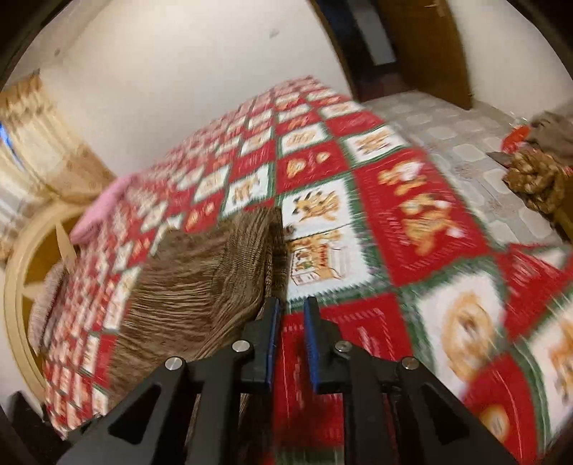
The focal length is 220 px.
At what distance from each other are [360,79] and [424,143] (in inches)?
65.74

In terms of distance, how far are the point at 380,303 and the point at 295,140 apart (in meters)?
0.320

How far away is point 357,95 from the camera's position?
184.0 centimetres

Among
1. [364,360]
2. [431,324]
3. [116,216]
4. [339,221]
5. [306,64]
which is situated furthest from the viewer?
[306,64]

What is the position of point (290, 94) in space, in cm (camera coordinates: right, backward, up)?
(1.3, -64.6, 54.1)

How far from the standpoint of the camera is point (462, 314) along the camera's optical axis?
0.098 m

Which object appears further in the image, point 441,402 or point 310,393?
point 310,393

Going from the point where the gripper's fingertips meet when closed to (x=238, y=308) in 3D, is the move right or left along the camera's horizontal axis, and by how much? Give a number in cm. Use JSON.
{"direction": "left", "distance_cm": 3.5}

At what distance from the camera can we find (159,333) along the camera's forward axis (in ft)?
0.551

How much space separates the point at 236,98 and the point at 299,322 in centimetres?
218.6

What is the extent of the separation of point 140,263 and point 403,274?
1.433 ft

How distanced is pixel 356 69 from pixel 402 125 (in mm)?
1366

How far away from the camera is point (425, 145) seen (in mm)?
1098

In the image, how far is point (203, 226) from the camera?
0.319 metres

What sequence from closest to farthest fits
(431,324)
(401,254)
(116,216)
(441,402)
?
1. (441,402)
2. (431,324)
3. (401,254)
4. (116,216)

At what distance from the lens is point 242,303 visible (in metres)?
0.150

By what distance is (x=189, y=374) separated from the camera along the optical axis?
65mm

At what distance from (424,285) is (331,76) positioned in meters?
2.298

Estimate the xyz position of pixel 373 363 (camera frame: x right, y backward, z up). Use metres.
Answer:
(0.031, -0.067, -0.041)

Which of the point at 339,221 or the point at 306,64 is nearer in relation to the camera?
the point at 339,221

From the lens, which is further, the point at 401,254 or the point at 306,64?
the point at 306,64

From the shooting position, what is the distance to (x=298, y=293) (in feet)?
0.559

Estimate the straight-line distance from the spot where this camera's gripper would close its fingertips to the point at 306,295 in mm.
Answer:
39

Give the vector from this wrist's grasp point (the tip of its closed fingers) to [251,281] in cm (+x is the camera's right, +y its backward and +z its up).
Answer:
(-2.6, -2.6, 1.3)

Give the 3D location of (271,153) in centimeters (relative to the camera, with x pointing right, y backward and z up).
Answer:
(-2.6, -36.3, 16.6)

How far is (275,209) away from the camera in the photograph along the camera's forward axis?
0.193m

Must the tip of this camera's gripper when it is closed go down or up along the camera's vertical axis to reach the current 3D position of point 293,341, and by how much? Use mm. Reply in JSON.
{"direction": "down", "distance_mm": 30}
